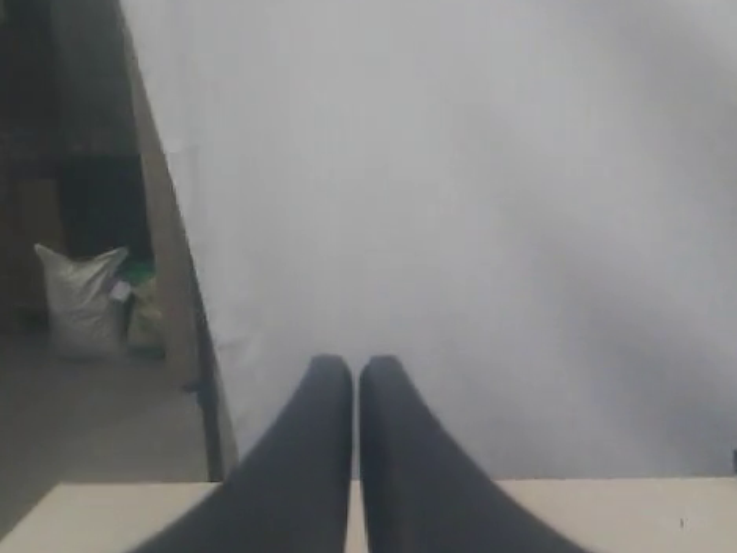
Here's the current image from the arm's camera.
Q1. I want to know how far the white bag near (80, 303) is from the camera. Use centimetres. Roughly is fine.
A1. about 326 cm

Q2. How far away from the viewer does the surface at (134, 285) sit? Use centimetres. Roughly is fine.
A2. about 330 cm

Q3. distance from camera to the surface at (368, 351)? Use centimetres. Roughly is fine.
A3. about 104 cm

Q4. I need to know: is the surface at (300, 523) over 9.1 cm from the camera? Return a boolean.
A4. false

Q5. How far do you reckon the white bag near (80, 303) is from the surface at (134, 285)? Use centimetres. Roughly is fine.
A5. about 23 cm

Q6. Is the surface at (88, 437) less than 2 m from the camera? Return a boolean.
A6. false

